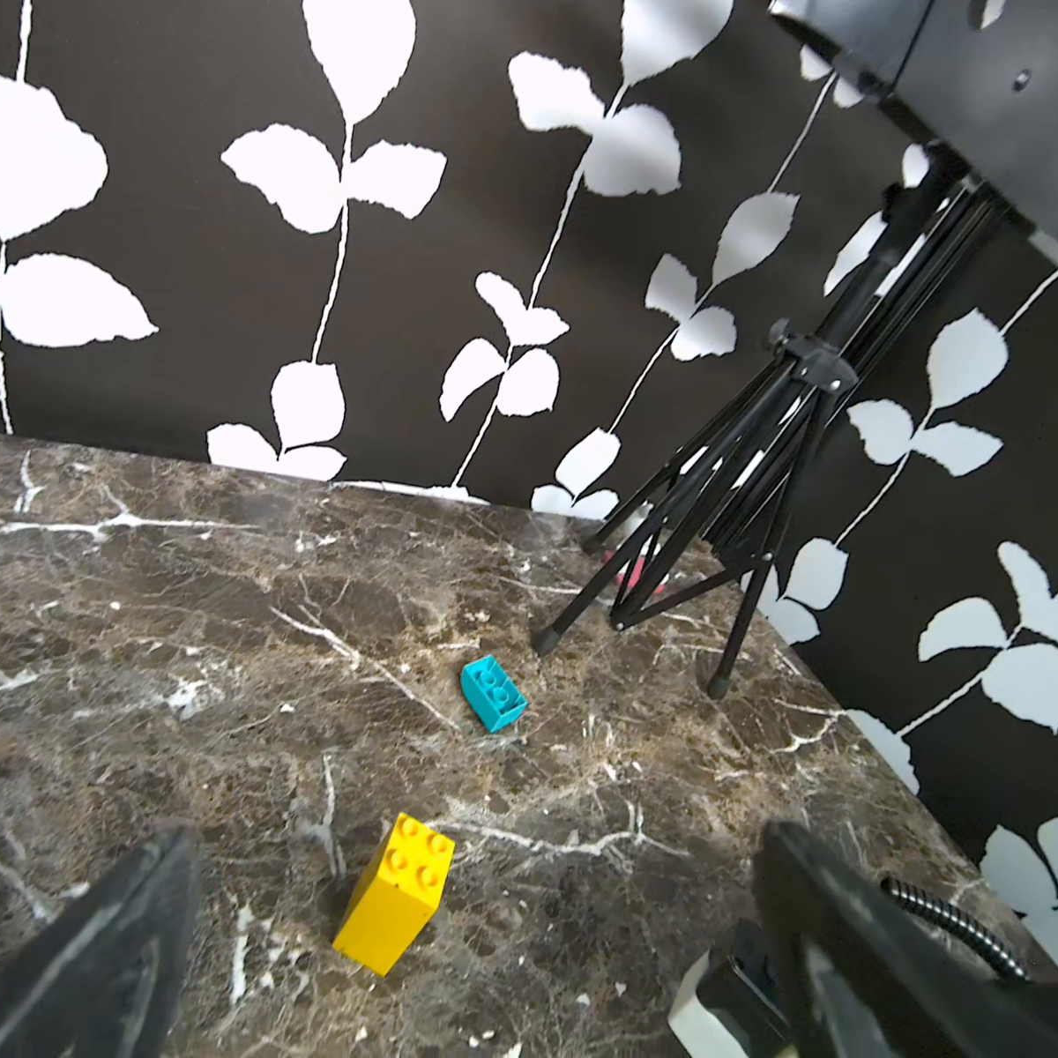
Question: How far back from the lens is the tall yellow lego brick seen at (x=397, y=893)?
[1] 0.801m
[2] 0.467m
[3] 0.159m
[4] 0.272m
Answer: 4

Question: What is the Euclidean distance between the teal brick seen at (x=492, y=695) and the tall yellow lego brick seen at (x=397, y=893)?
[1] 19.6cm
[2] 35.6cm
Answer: 1

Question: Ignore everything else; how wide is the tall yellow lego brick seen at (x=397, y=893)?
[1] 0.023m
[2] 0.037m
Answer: 2

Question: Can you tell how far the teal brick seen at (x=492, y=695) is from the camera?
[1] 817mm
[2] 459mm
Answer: 2

